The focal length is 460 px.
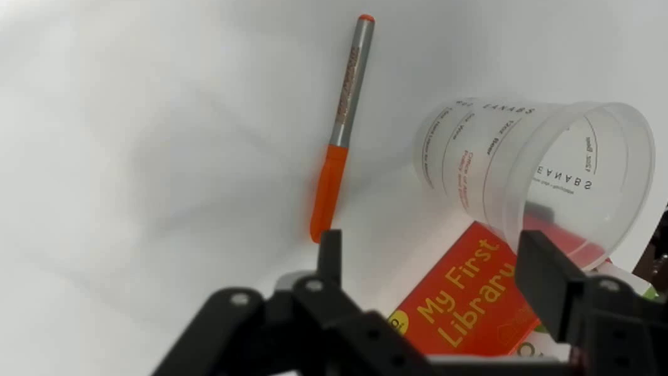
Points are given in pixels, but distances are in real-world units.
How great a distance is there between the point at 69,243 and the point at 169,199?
5.4 centimetres

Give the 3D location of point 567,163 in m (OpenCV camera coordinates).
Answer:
(0.141, -0.015, 0.277)

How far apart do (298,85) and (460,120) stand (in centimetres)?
9.6

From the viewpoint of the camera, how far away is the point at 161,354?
284 mm

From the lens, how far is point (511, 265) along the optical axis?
30.4 cm

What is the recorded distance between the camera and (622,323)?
0.314 ft

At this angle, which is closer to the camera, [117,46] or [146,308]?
[117,46]

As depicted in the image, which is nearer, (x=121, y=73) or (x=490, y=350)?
(x=121, y=73)

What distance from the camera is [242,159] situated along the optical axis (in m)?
0.268

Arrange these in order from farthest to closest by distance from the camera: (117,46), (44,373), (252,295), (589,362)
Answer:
(44,373) > (117,46) > (252,295) > (589,362)

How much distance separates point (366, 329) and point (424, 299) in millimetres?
251

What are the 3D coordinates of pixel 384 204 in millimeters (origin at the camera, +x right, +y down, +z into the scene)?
(35, 11, 316)

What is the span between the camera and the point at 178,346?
97 millimetres

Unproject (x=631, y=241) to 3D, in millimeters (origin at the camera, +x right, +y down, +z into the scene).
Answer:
(312, 56, 474)

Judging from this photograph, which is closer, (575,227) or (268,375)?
(268,375)

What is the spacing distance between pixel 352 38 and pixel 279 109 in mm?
60

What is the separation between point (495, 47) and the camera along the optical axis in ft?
1.035

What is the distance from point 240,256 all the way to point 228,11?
140 millimetres

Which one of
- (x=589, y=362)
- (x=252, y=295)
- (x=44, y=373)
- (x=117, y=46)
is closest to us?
(x=589, y=362)

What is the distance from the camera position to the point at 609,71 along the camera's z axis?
0.371 metres

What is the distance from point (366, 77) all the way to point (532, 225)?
13.8 centimetres

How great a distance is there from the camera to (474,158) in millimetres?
241

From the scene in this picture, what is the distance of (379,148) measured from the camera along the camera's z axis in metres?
0.301
